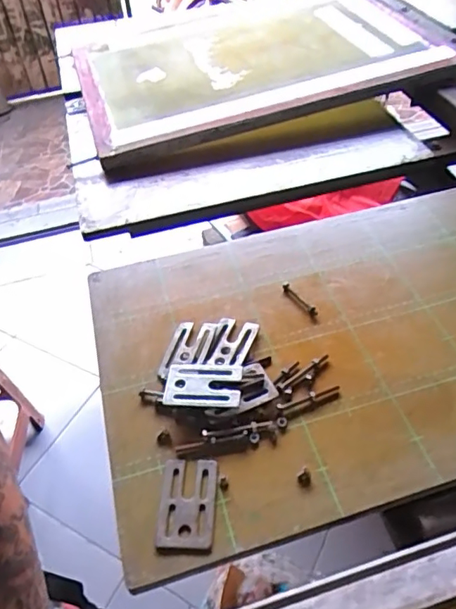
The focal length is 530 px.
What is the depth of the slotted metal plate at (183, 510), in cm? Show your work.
Opposite edges: (191, 462), (183, 551)
Actual size: about 8.5 cm
Size in the image = sqrt((191 - 183)^2 + (551 - 462)^2) = 89 px
Distance = focal length * actual size / size in the image = 530 * 8.5 / 89 = 50.6 cm
